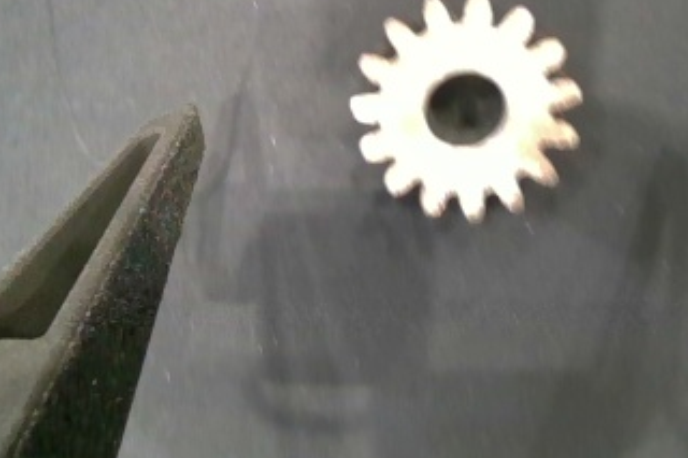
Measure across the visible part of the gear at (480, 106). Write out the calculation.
Actual size ≈ 3.7 cm
Edge pixels: (358, 95), (555, 114)
Size in the image = √((555 - 358)² + (114 - 95)²) = 198 px
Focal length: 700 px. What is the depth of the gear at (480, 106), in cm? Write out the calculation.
Depth = focal length × actual size / size in the image = 700 × 3.7 / 198 = 13.1 cm
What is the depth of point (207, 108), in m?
0.161
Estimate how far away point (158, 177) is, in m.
0.103
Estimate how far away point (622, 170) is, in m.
0.159
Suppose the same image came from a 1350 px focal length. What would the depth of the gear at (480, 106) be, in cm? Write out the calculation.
Depth = focal length × actual size / size in the image = 1350 × 3.7 / 198 = 25.2 cm
